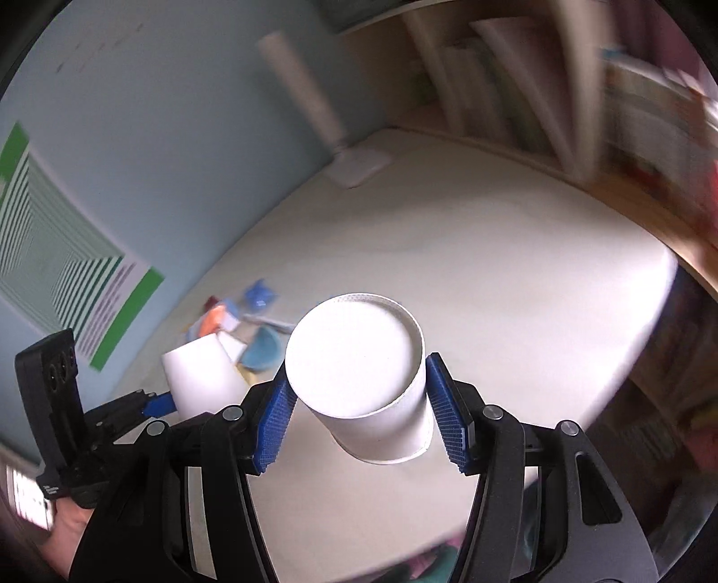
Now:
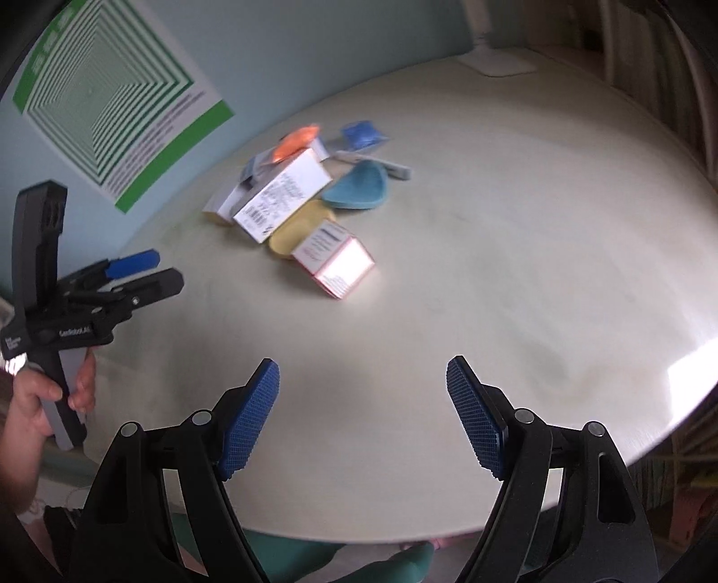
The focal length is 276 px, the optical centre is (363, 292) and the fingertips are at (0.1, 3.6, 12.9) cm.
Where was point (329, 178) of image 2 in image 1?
[242, 344]
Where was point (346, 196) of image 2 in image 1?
[257, 358]
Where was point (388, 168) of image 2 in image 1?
[279, 328]
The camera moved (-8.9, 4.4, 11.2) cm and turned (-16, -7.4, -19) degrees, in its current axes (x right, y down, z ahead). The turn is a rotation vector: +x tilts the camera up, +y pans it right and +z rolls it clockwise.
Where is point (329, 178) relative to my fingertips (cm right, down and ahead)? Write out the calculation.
Same point in image 1: (242, 344)
Lens distortion: too large to triangulate
Estimated depth ≈ 29.3 cm
Right of the camera ≈ -3.9 cm
Down from the camera ≈ -13.0 cm
From the fingertips = (right, down, depth) - fingertips = (-3.9, -13.0, 29.3) - (0.1, 3.6, 12.9) = (-4.0, -16.6, 16.4) cm
Between the fingers? no
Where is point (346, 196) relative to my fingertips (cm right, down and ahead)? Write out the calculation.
Same point in image 1: (257, 358)
Lens distortion: too large to triangulate
Estimated depth ≈ 27.0 cm
Right of the camera ≈ -1.7 cm
Down from the camera ≈ -9.9 cm
From the fingertips = (right, down, depth) - fingertips = (-1.7, -9.9, 27.0) - (0.1, 3.6, 12.9) = (-1.8, -13.5, 14.1) cm
Between the fingers? no
